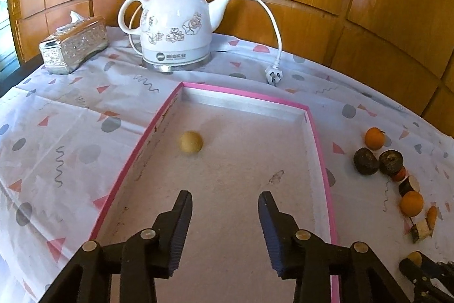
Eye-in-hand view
Suppose the image is cut in two down the middle and only the left piece is saved. Is the part of the silver tissue box @ <74, 44> in the saved piece?

yes

In a y-up frame laid over the photo, is the y component of the offset vector from the white kettle toward the small tan round fruit @ <191, 142> positive or negative?

negative

